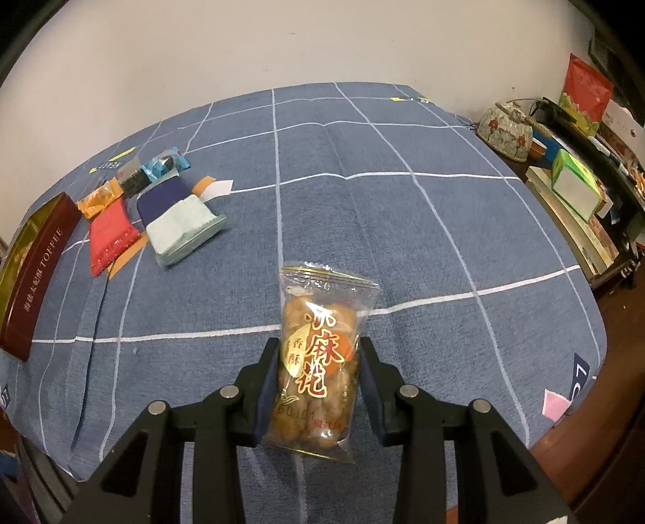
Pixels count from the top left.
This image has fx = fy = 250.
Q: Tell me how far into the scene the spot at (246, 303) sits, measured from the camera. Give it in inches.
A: roughly 5.7 inches
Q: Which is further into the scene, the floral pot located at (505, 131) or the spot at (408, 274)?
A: the floral pot located at (505, 131)
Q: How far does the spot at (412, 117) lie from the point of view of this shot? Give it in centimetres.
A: roughly 29.0 centimetres
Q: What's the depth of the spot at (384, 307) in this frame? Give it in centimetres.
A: roughly 13.9 centimetres
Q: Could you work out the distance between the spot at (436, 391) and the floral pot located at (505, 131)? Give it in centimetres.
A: roughly 53.4 centimetres
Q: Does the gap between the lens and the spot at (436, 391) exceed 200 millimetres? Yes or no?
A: no
